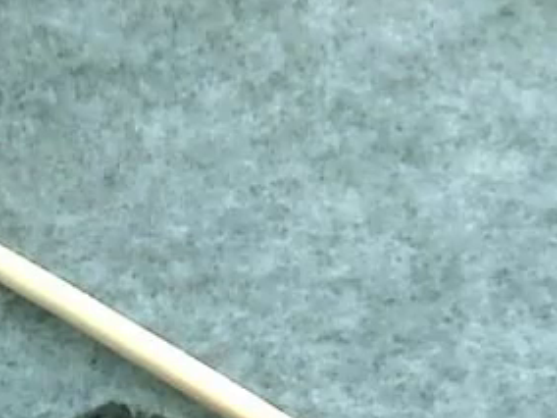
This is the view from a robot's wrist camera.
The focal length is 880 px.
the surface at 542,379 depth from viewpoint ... 15.2 centimetres
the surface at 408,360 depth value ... 15.2 centimetres
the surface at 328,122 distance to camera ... 16.5 centimetres
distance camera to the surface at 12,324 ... 15.0 centimetres
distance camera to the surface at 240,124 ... 16.4 centimetres
